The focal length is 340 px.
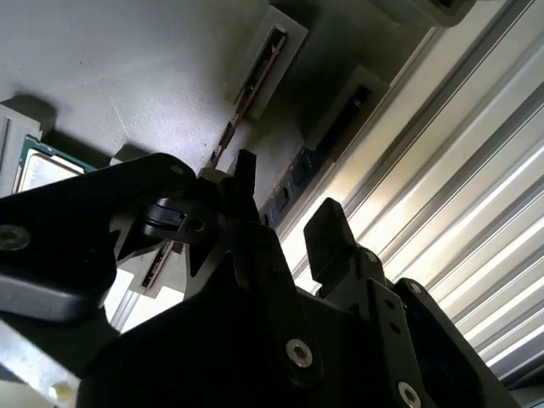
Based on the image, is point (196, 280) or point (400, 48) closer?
point (196, 280)

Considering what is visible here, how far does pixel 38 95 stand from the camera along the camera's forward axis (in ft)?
0.463

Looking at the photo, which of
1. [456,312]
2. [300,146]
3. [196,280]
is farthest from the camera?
[456,312]

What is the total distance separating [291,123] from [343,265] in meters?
0.067

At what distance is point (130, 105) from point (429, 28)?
0.126 metres

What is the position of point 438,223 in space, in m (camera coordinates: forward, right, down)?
(0.187, 0.093, 0.011)

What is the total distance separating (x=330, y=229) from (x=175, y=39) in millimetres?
97

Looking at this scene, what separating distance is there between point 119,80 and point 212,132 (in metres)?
0.043

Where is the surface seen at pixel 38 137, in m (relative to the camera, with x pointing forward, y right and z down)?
(0.142, -0.099, -0.028)

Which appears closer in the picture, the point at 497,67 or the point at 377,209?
the point at 497,67

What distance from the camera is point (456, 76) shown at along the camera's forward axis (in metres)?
0.146

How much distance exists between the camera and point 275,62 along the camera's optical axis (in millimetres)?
116

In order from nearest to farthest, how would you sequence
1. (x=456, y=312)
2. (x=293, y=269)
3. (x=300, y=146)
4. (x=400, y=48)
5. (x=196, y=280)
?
(x=196, y=280) < (x=400, y=48) < (x=300, y=146) < (x=293, y=269) < (x=456, y=312)

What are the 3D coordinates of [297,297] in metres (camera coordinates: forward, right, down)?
(0.076, 0.006, 0.022)

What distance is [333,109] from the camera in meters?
0.125

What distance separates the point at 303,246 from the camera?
19.5 centimetres

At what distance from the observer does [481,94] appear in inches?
5.93

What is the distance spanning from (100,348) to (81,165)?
111 mm

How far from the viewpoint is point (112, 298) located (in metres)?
0.213

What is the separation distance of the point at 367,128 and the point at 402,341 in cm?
10.6

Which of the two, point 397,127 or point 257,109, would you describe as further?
point 397,127

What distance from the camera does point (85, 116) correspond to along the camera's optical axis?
0.479 ft

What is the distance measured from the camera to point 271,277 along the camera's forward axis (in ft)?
0.261
